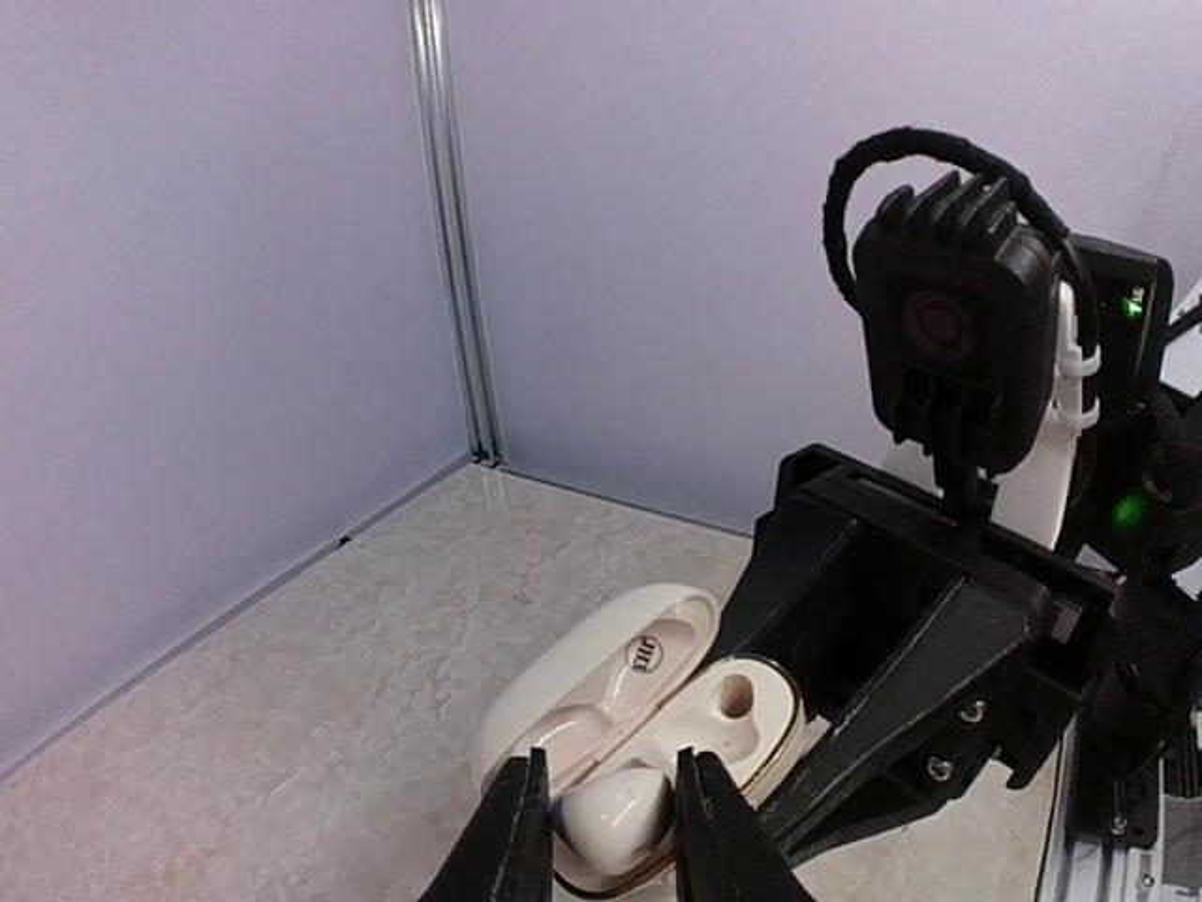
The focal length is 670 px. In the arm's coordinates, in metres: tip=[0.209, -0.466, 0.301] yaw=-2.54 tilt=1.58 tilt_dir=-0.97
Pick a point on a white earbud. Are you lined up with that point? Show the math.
White earbud: at (611, 818)
Spot straight below the gripper: (612, 787)
Gap right in the image ≈ 0.000 m
Gap up in the image ≈ -0.005 m
Image right, in the arm's axes = (cos(yaw), sin(yaw)) = (cos(-2.54), sin(-2.54)) = (-0.824, -0.566)
Image up, in the arm's axes = (-sin(yaw), cos(yaw)) = (0.566, -0.824)
Move = gap right × image right + gap up × image up = 0.000 × (-0.824, -0.566) + (-0.005) × (0.566, -0.824) = (-0.003, 0.004) m
New position = tip + move = (0.209, -0.466) + (-0.003, 0.004) = (0.206, -0.462) m
Length of the move = √((-0.003)² + 0.004²) = 0.005 m
Lined up (within 0.02 m)? 0.005 < 0.02, so yes
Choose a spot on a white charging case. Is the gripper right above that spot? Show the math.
White charging case: at (615, 699)
Spot straight below the gripper: (612, 787)
Gap right in the image ≈ 0.002 m
Gap up in the image ≈ 0.017 m
Image right, in the arm's axes = (cos(yaw), sin(yaw)) = (cos(-2.54), sin(-2.54)) = (-0.824, -0.566)
Image up, in the arm's axes = (-sin(yaw), cos(yaw)) = (0.566, -0.824)
Move = gap right × image right + gap up × image up = 0.002 × (-0.824, -0.566) + 0.017 × (0.566, -0.824) = (0.008, -0.015) m
New position = tip + move = (0.209, -0.466) + (0.008, -0.015) = (0.217, -0.481) m
Length of the move = √(0.008² + (-0.015)²) = 0.017 m
Lined up (within 0.02 m)? 0.017 < 0.02, so yes
